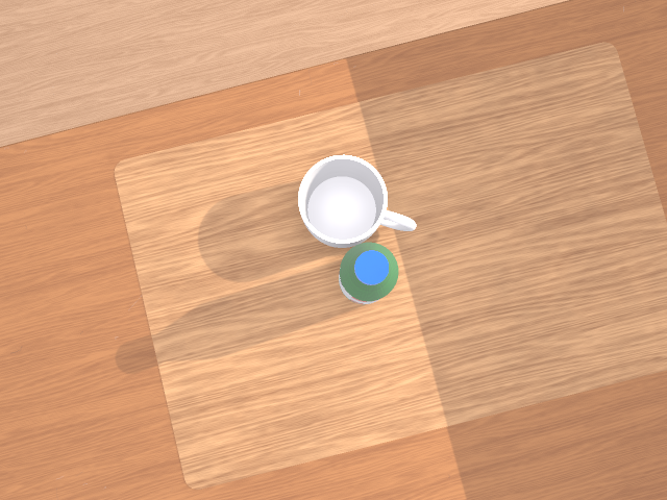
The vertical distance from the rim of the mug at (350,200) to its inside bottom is 8.1 centimetres.
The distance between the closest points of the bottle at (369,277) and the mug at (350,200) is 0.6 centimetres.
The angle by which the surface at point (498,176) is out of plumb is 90 deg.
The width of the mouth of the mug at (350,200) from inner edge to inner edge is 8.2 centimetres.
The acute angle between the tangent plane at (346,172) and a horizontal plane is 85 deg.
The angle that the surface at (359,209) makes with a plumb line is 90 deg.
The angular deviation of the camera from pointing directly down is 5 deg.
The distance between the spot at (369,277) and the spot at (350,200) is 20.0 centimetres.
